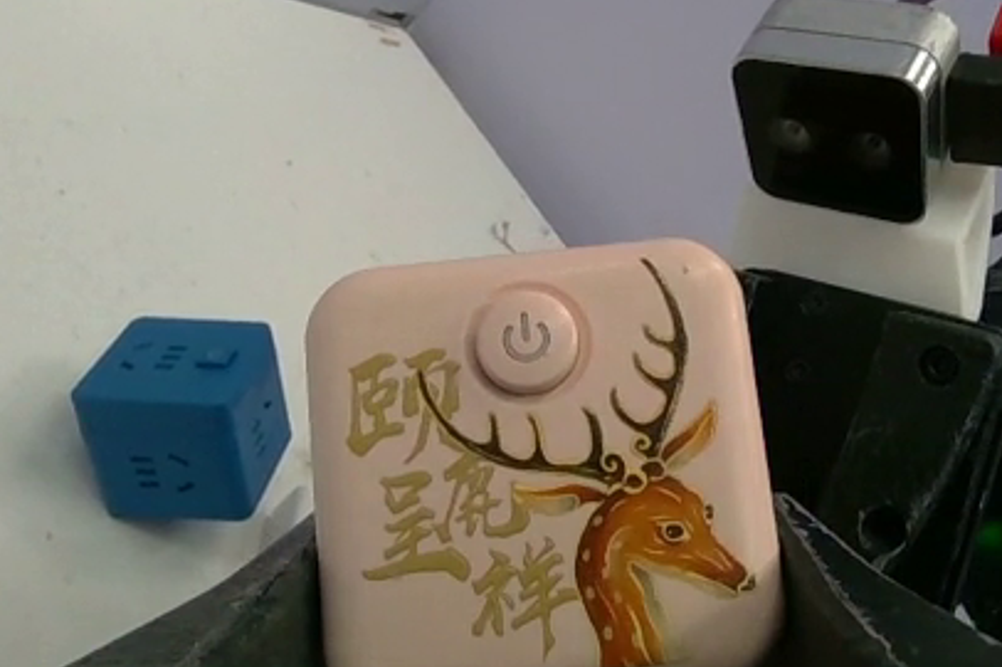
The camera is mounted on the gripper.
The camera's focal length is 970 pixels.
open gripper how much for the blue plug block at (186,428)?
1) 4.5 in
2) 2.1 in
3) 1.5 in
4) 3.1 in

4

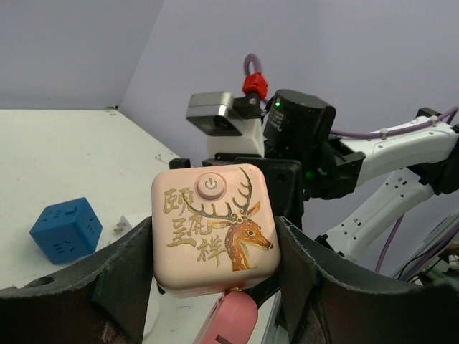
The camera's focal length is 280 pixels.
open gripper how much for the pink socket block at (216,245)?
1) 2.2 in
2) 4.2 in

1

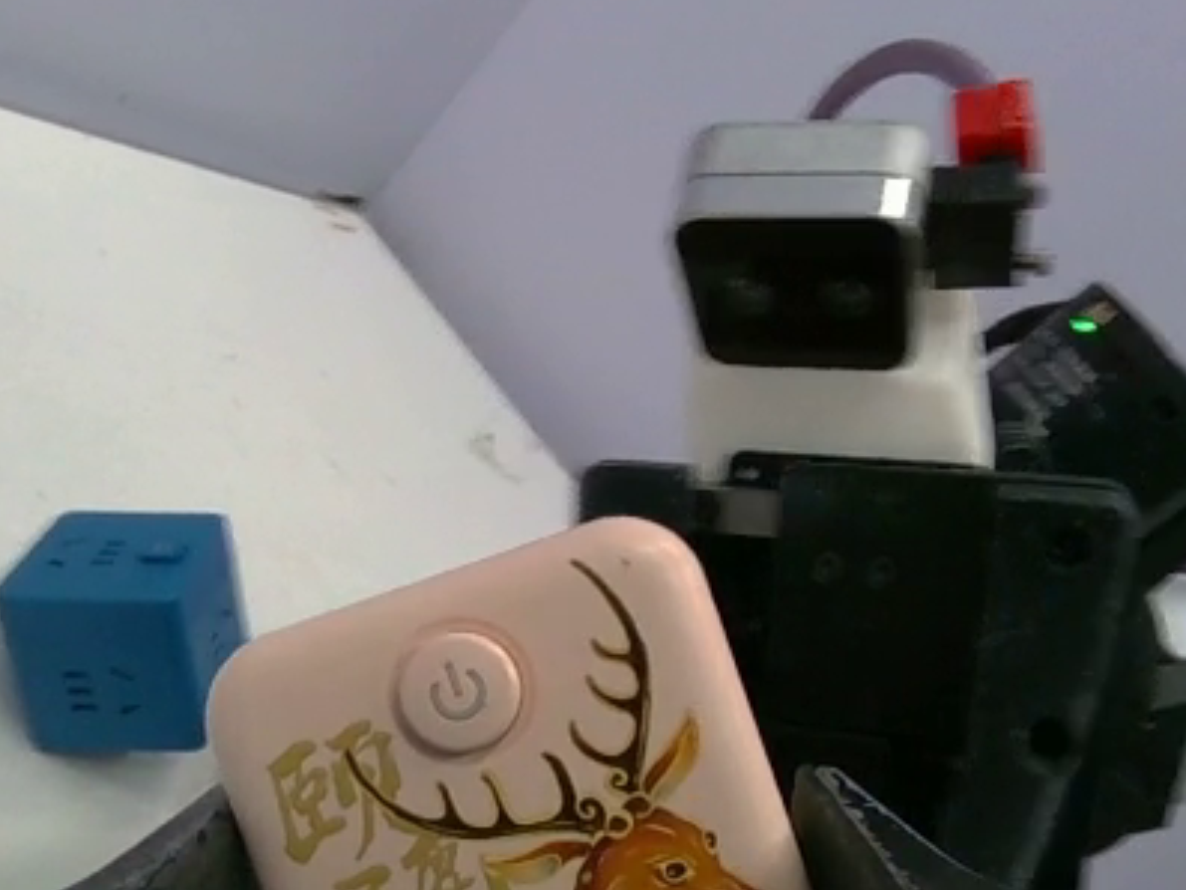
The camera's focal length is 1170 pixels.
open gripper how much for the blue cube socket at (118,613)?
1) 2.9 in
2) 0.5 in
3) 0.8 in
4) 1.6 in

1

